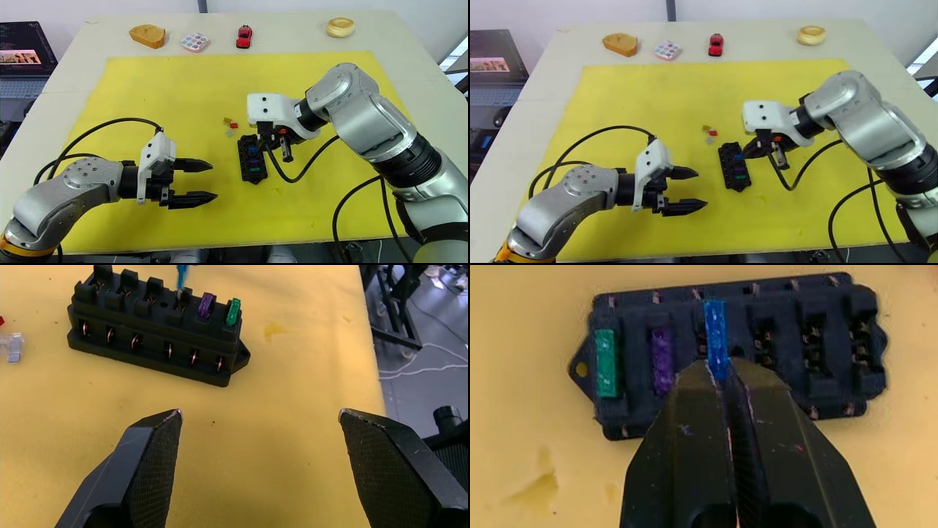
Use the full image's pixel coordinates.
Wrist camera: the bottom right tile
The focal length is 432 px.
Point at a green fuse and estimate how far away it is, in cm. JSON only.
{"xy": [604, 363], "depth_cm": 14.5}
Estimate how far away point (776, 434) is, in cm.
6.8
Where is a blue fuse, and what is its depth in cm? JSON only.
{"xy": [714, 332], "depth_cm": 11.8}
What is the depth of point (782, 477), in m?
0.062
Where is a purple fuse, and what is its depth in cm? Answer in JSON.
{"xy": [660, 361], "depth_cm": 14.9}
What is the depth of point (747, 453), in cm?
6.8
